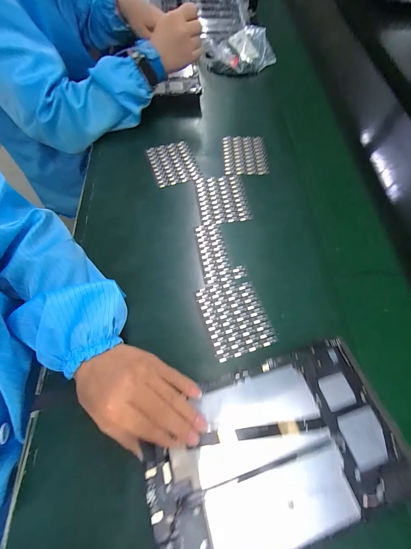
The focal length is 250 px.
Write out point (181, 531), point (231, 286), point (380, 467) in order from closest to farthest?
point (181, 531)
point (380, 467)
point (231, 286)

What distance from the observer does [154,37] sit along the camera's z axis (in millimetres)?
538

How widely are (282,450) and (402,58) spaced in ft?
4.65

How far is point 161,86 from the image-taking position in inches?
19.83

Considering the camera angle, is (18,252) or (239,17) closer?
(18,252)

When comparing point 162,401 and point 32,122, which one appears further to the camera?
point 32,122

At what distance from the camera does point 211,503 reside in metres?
0.22

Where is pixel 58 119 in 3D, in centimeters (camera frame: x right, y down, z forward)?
(-26.6, -27.9, 44.2)

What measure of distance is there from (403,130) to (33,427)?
1.38 meters

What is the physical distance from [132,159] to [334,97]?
898 mm

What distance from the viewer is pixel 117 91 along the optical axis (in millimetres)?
430

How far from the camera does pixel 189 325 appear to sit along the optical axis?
32.9 centimetres

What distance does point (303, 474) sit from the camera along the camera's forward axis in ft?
0.77

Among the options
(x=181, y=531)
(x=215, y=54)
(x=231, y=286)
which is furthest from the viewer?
(x=215, y=54)

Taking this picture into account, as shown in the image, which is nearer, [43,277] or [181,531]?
[181,531]

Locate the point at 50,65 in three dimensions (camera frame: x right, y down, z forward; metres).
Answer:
(-0.267, -0.359, 0.421)

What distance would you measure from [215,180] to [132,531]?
1.545 ft

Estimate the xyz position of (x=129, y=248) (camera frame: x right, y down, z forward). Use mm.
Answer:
(-114, -38, 369)

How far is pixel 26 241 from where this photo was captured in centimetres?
27.6

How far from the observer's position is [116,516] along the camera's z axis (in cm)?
25.3

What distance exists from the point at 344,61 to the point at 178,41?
65.9 centimetres

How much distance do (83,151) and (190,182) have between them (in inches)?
9.03

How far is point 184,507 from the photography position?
0.22 metres
